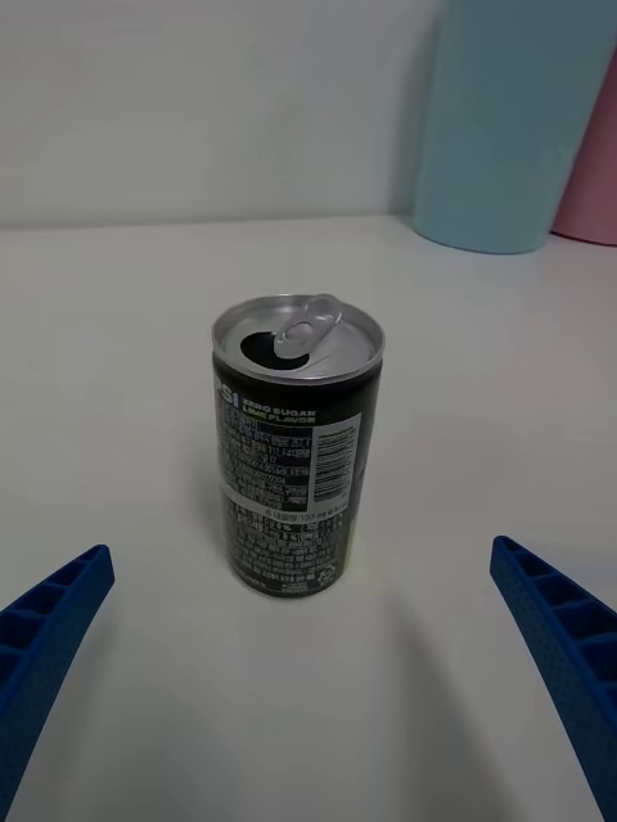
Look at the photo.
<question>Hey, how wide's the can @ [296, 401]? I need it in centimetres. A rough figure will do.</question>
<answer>Close to 5 cm.</answer>
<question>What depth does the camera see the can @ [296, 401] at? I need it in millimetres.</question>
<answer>That's 138 mm.</answer>
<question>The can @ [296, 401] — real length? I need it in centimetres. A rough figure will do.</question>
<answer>Best guess, 11 cm.</answer>
